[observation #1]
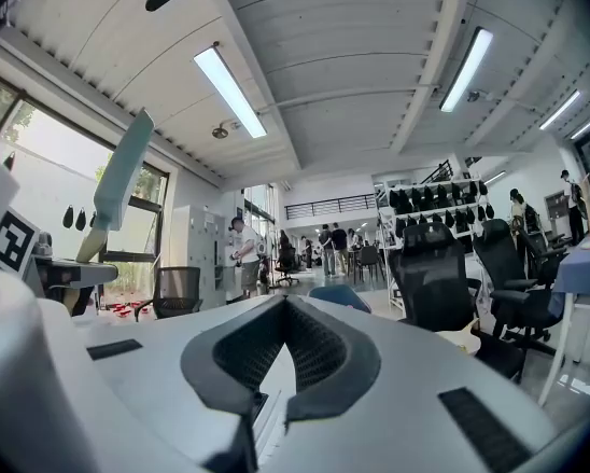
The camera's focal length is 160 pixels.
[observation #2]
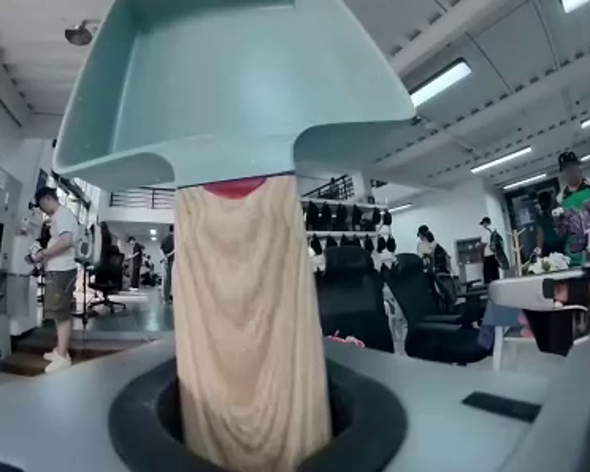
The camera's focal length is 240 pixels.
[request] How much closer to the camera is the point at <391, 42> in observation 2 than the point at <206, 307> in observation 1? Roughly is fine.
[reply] 0.5 meters.
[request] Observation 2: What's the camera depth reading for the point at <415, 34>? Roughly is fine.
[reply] About 1.7 meters.
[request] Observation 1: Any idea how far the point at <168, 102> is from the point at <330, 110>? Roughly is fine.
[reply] About 2.2 meters.
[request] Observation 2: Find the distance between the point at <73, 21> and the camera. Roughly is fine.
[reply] About 0.9 meters.
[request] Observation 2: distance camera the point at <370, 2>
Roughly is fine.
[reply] About 1.4 meters.
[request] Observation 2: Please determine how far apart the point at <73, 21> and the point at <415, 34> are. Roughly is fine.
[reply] About 2.9 meters.
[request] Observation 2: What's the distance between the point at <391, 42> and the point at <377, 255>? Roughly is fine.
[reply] About 2.8 meters.
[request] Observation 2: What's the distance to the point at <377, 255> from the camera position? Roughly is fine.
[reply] About 3.7 meters.
